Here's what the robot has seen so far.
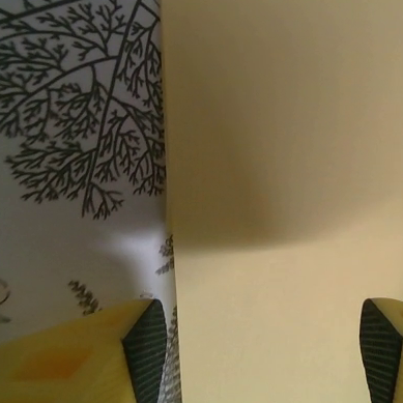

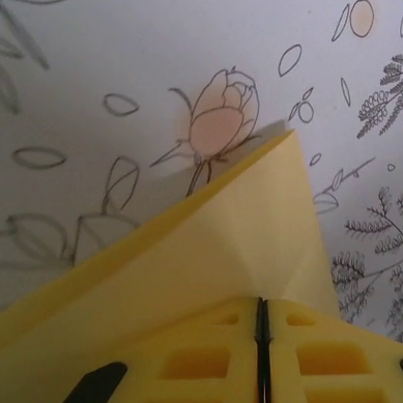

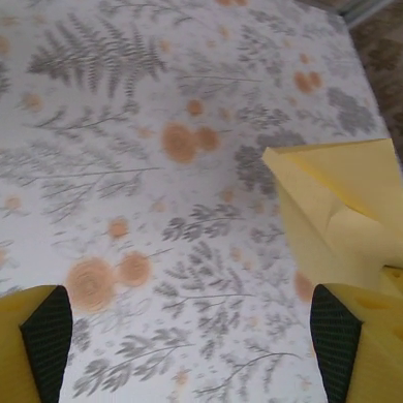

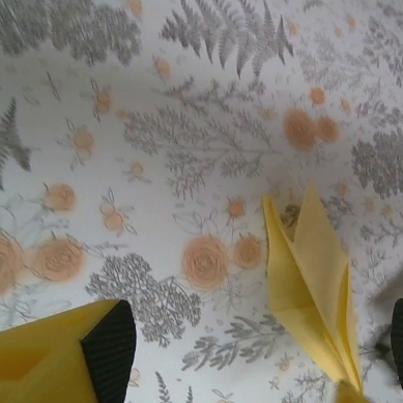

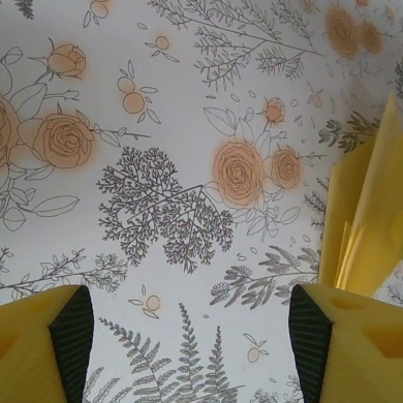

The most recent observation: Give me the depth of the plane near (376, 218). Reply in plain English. Around 26.3 cm.
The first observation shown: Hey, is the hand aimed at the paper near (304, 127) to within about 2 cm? No.
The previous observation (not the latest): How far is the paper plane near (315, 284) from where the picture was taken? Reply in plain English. Roughly 34.9 cm.
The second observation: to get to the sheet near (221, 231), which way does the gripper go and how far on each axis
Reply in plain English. 0.9 cm to the left, 2.1 cm up and 0.4 cm forward from the fingertips.
